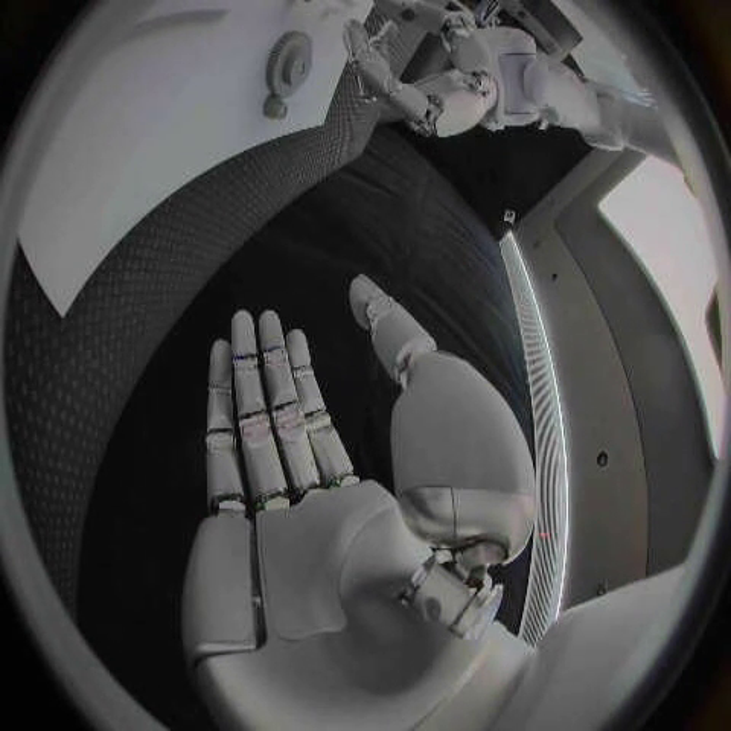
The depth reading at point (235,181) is eighteen centimetres.
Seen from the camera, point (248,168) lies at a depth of nineteen centimetres.
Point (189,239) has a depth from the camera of sixteen centimetres.
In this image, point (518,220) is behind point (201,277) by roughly two hundred seven centimetres.
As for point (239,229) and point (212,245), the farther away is point (239,229).
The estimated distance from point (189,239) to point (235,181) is eight centimetres.
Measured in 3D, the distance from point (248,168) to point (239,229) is eight centimetres.
